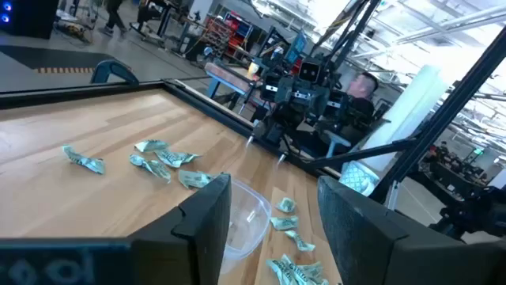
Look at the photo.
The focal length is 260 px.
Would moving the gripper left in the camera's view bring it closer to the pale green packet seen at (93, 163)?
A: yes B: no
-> A
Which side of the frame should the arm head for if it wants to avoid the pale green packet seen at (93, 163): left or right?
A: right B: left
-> A
